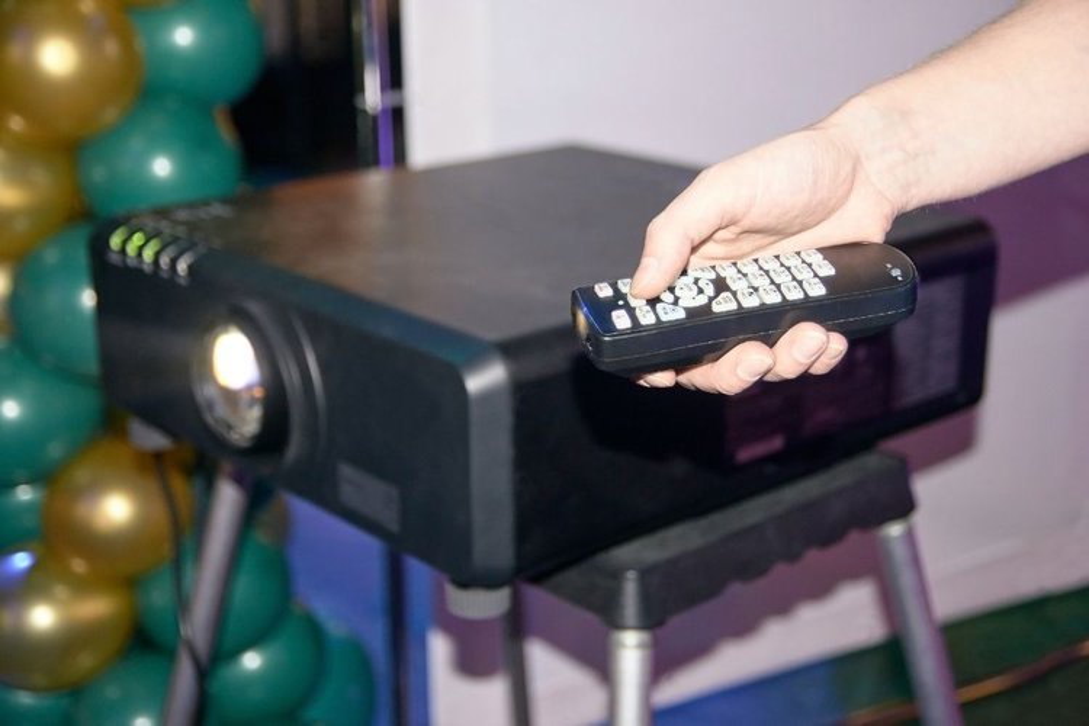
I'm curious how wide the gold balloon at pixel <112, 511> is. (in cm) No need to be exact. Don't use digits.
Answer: Twelve centimetres
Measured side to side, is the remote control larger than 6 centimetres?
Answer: No
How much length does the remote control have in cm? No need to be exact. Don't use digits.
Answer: Eighteen centimetres
